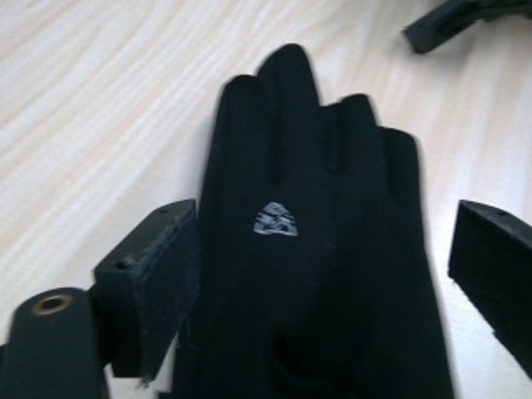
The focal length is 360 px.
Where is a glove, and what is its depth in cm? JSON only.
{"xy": [315, 323], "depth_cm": 12.7}
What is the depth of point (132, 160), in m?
0.182
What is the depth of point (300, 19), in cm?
24.6
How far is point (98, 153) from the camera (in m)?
0.182
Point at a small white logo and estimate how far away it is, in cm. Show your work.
Position in the image: (273, 220)
Edge pixels: (257, 217), (294, 220)
Span in pixels = sqrt((294 - 257)^2 + (220 - 217)^2) = 37 px
True span: about 1.4 cm
Distance = focal length * true span / span in pixels = 360 * 1.4 / 37 = 13.6 cm
